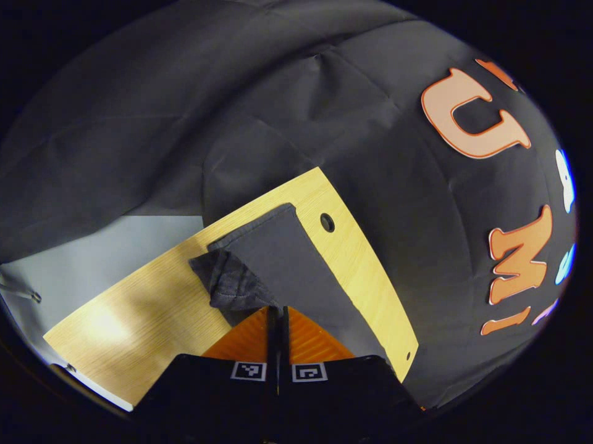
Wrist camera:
(1) Depth reading at the spot at 356,96? Measure in meters.
Solution: 0.409 m
(2) What distance is the spot at 254,226 from the camera at? Measure in meters.
Solution: 0.328 m
(3) Please report the distance between the lens and the spot at 126,251. Measure in meters.
Solution: 0.638 m
(4) Given the spot at 409,132 and the spot at 233,335, return the one farther from the camera.
Solution: The spot at 409,132
(5) Give me the range from the camera to the spot at 378,108. Measure in meters.
Solution: 0.402 m
(6) Estimate the real-world distance between the spot at 233,335 and the spot at 373,173. Measure in meters.
Solution: 0.525 m
